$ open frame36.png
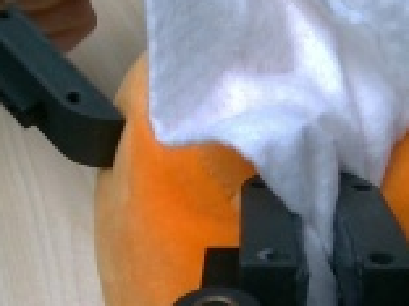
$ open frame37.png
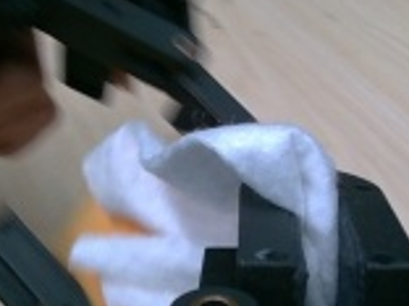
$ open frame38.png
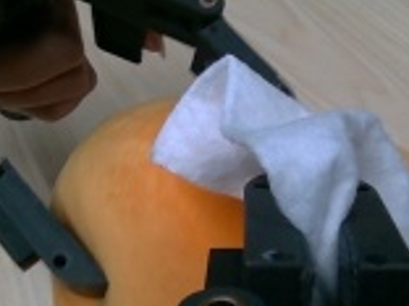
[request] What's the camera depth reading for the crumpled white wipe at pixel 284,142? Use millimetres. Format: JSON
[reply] {"result_mm": 89}
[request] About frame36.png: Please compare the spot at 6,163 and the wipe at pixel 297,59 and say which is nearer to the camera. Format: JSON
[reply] {"result": "wipe at pixel 297,59"}
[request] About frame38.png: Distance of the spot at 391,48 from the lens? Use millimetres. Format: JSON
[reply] {"result_mm": 319}
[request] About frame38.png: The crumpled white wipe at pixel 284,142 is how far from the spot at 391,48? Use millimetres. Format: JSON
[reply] {"result_mm": 256}
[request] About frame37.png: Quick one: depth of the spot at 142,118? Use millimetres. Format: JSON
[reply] {"result_mm": 336}
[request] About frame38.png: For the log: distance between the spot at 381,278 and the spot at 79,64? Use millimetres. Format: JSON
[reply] {"result_mm": 162}
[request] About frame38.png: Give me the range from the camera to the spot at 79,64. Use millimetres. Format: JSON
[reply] {"result_mm": 211}
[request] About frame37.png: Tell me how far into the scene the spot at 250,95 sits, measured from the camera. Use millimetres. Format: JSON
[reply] {"result_mm": 350}
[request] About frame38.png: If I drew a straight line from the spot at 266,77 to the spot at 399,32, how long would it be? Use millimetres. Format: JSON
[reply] {"result_mm": 196}
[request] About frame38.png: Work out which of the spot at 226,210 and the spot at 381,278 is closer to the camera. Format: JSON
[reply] {"result": "spot at 381,278"}
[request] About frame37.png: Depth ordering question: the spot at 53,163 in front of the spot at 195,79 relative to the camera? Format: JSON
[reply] {"result": false}
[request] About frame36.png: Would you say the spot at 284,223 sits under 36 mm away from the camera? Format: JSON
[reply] {"result": false}
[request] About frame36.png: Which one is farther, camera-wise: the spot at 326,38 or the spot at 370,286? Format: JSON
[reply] {"result": "spot at 326,38"}
